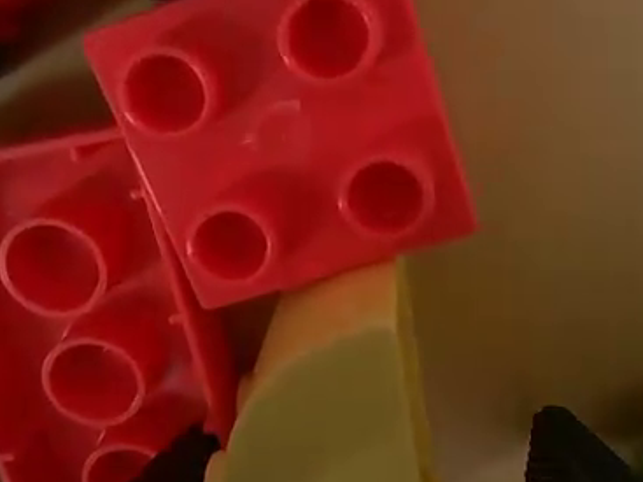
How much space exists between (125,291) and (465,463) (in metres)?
0.058

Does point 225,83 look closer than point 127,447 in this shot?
Yes

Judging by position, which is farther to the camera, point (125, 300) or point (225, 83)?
point (125, 300)

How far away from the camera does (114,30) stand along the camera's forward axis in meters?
0.067

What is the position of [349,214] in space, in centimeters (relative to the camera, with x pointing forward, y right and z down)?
(7.0, 0.3, -0.3)

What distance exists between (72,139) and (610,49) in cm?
6.6

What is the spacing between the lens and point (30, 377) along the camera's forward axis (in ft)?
0.327

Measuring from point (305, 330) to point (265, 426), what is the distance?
0.41 inches

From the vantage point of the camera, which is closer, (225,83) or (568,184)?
(225,83)

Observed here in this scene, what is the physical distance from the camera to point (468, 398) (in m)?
0.103

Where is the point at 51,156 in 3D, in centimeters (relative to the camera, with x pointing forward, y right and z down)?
(8.6, -3.3, -1.0)

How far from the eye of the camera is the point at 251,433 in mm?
71

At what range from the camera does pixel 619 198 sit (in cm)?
8.9

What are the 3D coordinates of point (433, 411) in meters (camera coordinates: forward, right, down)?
(0.105, 0.017, 0.026)

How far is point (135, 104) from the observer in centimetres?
7.0

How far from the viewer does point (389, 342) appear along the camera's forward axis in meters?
0.067

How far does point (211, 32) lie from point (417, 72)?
2.0cm

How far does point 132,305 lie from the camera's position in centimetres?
9.1

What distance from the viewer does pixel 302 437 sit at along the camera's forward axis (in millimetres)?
71

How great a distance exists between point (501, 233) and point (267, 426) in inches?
1.67
